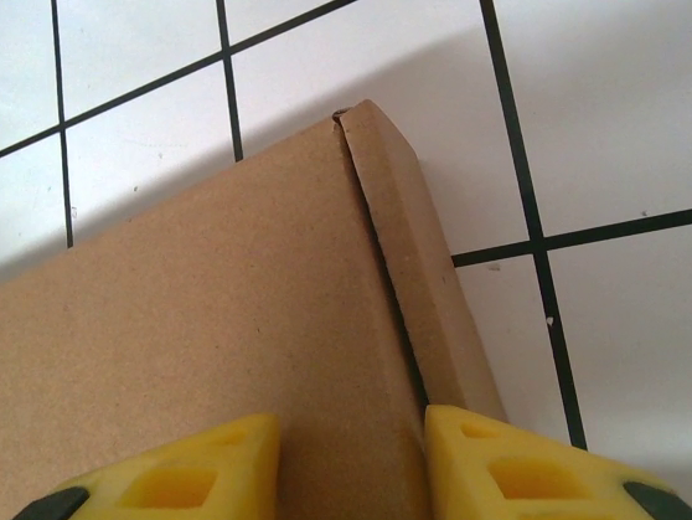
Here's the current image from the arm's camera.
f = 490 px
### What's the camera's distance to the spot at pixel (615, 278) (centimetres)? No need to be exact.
Approximately 14 centimetres.

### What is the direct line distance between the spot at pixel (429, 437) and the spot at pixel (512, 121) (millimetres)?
The distance is about 103 millimetres.

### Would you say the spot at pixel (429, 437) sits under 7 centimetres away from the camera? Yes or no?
No

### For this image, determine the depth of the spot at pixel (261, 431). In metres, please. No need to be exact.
It's about 0.08 metres away.

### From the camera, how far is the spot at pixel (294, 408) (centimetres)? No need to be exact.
Close to 10 centimetres.

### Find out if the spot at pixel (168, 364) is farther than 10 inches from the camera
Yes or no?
No

